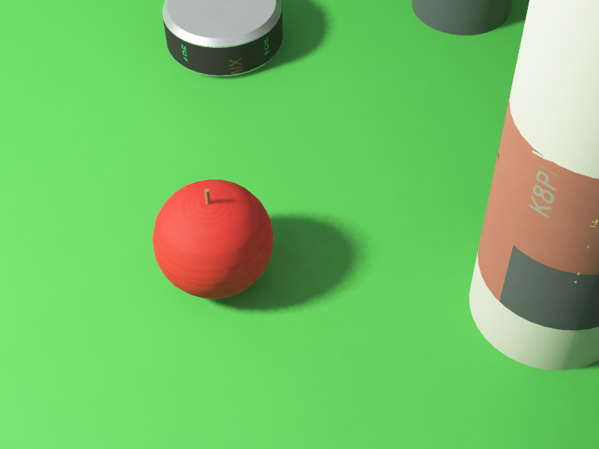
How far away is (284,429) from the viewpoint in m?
0.512

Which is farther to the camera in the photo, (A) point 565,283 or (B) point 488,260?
(B) point 488,260

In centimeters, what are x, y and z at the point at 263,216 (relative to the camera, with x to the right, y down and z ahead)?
(-2.0, -0.4, 54.2)

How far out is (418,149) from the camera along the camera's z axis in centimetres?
64.1

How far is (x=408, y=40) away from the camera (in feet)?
2.332

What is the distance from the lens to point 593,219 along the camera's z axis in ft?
1.423

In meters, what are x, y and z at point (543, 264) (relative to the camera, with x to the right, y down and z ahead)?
(0.118, 0.019, 0.469)

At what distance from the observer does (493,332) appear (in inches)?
21.07

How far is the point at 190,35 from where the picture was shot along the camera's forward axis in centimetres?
66.5

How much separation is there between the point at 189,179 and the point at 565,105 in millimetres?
293

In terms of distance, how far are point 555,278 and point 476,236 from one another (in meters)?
0.123

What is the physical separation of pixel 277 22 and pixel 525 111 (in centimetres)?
29.7

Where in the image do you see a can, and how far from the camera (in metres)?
(222, 34), 0.664 metres

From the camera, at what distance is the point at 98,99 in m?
0.676

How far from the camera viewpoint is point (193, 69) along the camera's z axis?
0.685 metres

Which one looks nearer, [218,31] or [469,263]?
[469,263]

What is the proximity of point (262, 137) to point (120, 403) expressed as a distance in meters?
0.213

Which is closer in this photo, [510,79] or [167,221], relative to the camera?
[167,221]
